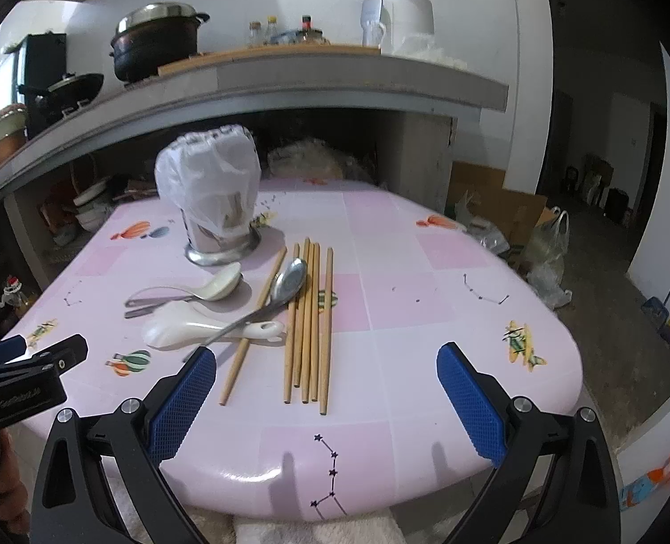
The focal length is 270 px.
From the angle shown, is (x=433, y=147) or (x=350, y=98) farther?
(x=433, y=147)

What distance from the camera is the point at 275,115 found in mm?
849

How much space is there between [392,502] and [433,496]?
1.19 inches

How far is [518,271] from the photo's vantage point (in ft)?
3.53

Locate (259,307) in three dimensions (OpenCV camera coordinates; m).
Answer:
(-0.081, 0.038, 0.284)

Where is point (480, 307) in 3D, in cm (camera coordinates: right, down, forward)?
(17.2, 4.2, 28.9)

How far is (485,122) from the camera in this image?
96.7cm

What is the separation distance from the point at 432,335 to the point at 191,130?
99.7cm

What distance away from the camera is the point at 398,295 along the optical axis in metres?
0.31

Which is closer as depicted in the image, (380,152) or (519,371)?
(519,371)

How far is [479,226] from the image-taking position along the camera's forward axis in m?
0.71

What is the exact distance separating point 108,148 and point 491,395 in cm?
147.7

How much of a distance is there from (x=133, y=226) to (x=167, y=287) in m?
0.27

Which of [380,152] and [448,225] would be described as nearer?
[448,225]

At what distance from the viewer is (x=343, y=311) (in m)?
0.29

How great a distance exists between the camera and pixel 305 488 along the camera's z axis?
0.464 feet

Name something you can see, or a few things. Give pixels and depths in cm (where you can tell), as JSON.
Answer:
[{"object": "metal spoon", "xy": [289, 283], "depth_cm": 29.9}, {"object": "black pot", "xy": [153, 36]}, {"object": "pink table", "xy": [416, 290], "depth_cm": 31.6}, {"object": "cream soup spoon", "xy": [221, 283], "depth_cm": 28.9}, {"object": "white rice paddle", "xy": [185, 326], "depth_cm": 24.4}, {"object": "white plastic bag", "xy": [208, 179], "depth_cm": 27.1}]

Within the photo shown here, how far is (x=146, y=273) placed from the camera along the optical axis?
331mm
